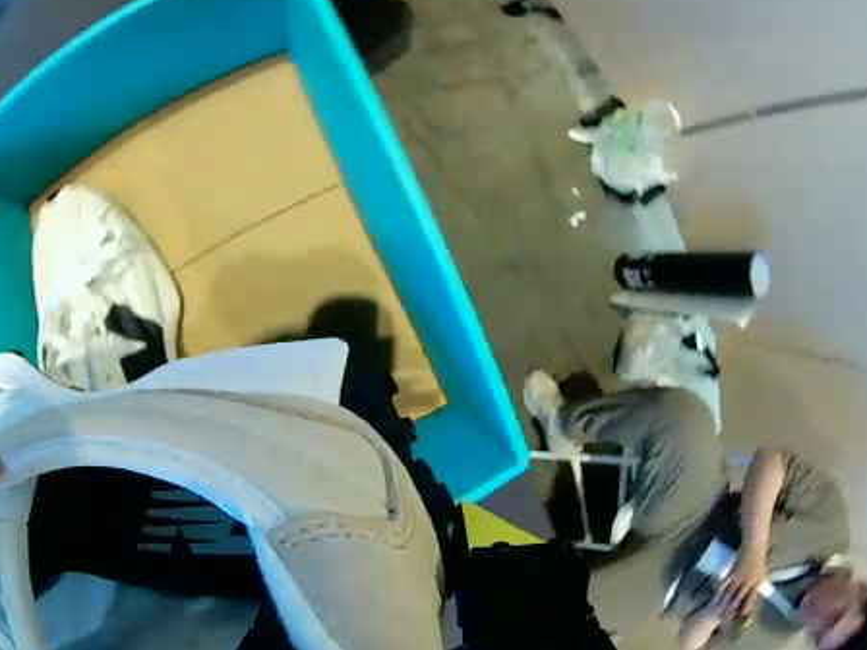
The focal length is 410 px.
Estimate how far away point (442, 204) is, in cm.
112.4
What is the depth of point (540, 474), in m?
1.36
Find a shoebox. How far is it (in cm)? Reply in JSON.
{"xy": [217, 105], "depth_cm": 26.3}
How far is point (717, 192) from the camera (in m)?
0.99
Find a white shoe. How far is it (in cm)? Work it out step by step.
Pixel: (540, 391)
Edge pixels: (530, 374), (570, 454)
Apparent size = sqrt((570 - 530)^2 + (454 - 374)^2) = 89 px
Physical size ≈ 28.8 cm
Distance from the camera = focal length * physical size / apparent size = 410 * 28.8 / 89 = 132.7 cm
